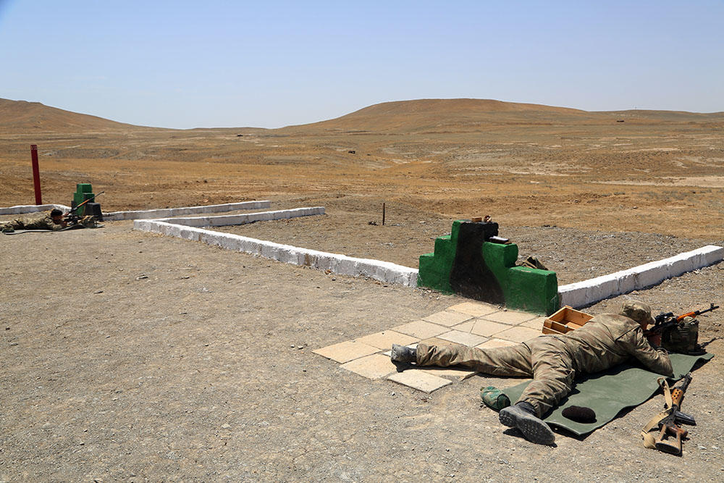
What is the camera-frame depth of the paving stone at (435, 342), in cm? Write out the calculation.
Edge pixels: (419, 340), (452, 342)
True size across the view ~ 31.2 cm
Apparent size = sqrt((452 - 419)**2 + (342 - 340)**2) = 33 px
Focal length ~ 600 px
Depth = focal length * true size / apparent size = 600 * 31.2 / 33 = 567.3 cm
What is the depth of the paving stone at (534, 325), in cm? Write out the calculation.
Edge pixels: (520, 324), (543, 324)
True size across the view ~ 23.4 cm
Apparent size = 543 - 520 = 23 px
Depth = focal length * true size / apparent size = 600 * 23.4 / 23 = 610.4 cm
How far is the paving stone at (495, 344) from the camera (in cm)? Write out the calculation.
Edge pixels: (477, 347), (515, 342)
True size across the view ~ 36.3 cm
Apparent size = sqrt((515 - 477)**2 + (347 - 342)**2) = 38 px
Depth = focal length * true size / apparent size = 600 * 36.3 / 38 = 573.2 cm
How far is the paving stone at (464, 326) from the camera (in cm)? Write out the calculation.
Edge pixels: (453, 329), (477, 319)
True size across the view ~ 26.1 cm
Apparent size = sqrt((477 - 453)**2 + (329 - 319)**2) = 26 px
Depth = focal length * true size / apparent size = 600 * 26.1 / 26 = 602.3 cm
